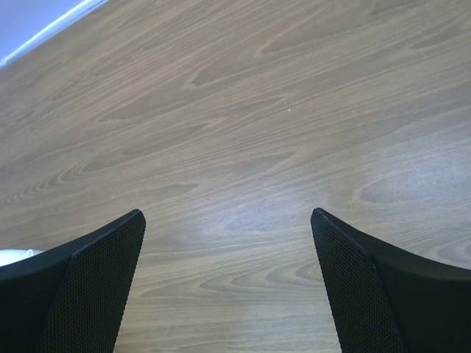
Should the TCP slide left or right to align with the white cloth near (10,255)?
Left.
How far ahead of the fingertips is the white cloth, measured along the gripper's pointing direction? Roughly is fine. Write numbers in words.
Ten centimetres.
